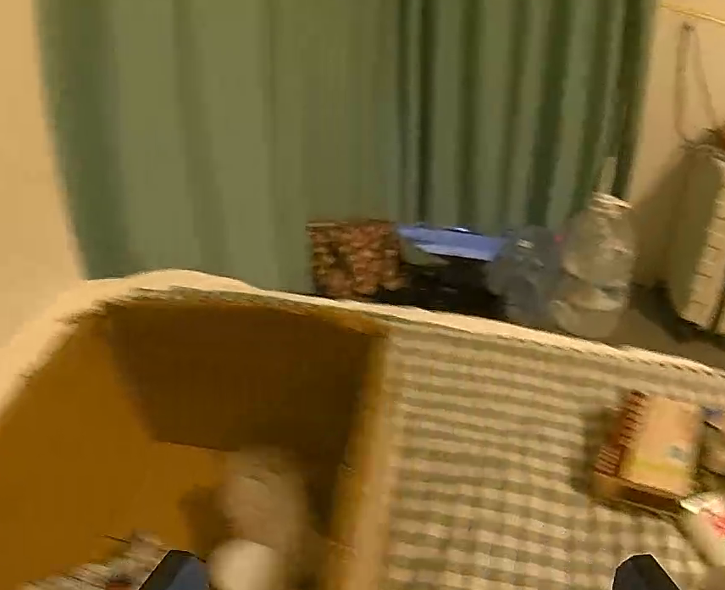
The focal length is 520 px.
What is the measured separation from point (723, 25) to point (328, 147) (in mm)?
1417

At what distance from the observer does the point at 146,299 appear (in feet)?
1.049

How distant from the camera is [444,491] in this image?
0.351 metres

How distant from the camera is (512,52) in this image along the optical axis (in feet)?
5.615

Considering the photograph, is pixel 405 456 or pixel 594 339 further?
pixel 594 339

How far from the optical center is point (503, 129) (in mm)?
1845

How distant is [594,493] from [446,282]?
51.95 inches

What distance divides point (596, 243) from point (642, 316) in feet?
1.386

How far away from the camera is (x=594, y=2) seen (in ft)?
4.989

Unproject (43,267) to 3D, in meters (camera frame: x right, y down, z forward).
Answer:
(-0.383, -0.053, 0.550)

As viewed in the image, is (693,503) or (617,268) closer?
(693,503)

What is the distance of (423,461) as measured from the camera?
1.234ft

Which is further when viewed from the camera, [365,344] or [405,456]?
[405,456]

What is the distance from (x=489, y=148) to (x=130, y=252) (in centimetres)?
146.7

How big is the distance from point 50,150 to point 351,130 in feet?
3.905

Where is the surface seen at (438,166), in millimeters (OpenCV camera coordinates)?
(280, -503, 1971)

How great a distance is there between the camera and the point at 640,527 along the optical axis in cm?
31.0

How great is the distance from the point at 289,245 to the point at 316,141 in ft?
1.051

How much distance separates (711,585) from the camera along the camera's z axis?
10.24 inches

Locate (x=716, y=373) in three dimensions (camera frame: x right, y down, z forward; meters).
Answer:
(0.347, 0.061, 0.426)

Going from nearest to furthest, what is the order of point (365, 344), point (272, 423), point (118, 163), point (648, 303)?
point (365, 344), point (272, 423), point (118, 163), point (648, 303)

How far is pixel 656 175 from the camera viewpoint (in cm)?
165.6

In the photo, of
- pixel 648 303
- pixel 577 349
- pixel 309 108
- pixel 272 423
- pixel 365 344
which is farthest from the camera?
pixel 648 303
